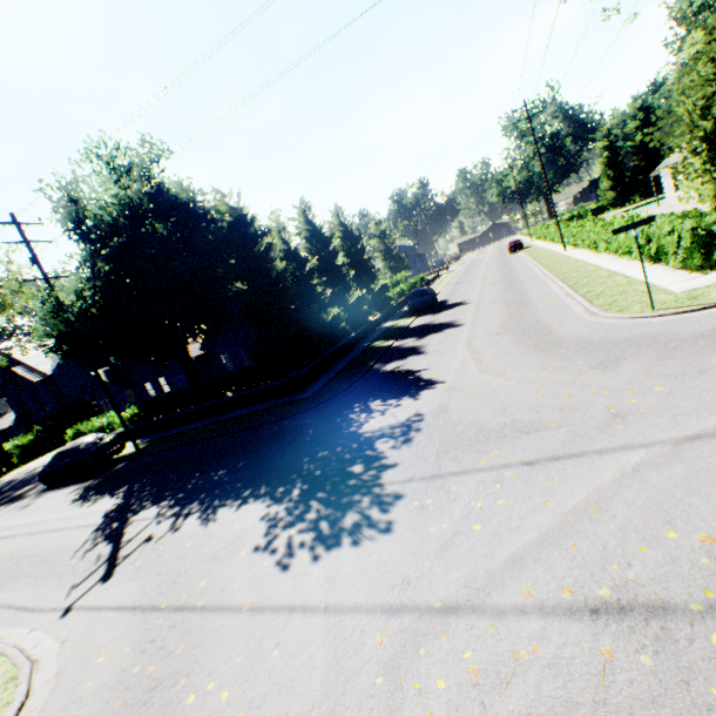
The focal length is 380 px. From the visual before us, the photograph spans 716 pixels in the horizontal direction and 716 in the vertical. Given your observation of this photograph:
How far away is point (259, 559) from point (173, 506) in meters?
5.17

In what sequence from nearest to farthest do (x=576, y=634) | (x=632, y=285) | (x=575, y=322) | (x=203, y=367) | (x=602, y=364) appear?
(x=576, y=634) → (x=602, y=364) → (x=575, y=322) → (x=632, y=285) → (x=203, y=367)

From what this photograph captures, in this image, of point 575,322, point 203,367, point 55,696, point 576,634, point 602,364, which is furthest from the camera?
point 203,367

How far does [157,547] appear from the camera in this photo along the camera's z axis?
27.2ft

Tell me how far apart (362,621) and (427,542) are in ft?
4.46

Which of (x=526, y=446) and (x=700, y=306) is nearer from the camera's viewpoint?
(x=526, y=446)

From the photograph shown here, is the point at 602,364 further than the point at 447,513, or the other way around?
the point at 602,364

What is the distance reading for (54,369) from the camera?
3991 centimetres

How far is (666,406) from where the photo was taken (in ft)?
20.3

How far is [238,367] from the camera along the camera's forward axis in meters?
31.6

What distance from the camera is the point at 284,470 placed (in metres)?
9.74

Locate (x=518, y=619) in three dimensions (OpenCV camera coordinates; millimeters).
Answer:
(1625, 2650, 3805)

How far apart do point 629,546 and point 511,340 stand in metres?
9.62

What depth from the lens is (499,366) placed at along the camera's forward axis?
1099 cm

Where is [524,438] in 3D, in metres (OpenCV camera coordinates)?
(3.07, 1.49, 6.92)

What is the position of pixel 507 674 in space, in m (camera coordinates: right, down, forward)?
(1.35, 2.84, 3.37)

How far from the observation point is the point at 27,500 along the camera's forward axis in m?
18.2

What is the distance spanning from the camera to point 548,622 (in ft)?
12.0

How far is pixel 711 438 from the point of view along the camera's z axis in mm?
5141

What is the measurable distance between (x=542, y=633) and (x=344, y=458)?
19.2 ft

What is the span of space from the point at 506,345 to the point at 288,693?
36.7 feet

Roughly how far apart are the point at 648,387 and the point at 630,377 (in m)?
0.64

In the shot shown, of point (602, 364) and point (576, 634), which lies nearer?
point (576, 634)
